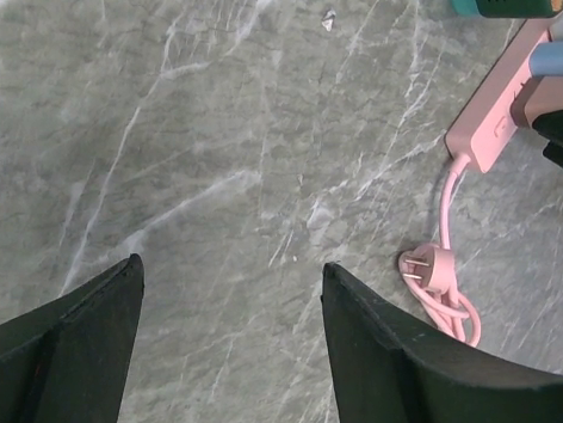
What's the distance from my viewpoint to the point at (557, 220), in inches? Depth: 23.1 inches.
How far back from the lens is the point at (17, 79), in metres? Looks like 0.206 metres.
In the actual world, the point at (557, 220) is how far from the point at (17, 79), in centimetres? Best guess: 59.8 centimetres.
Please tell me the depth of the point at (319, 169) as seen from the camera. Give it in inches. I'd say 13.0 inches.
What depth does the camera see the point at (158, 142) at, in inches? Roughly 10.0 inches.
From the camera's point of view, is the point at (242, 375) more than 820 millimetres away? No.
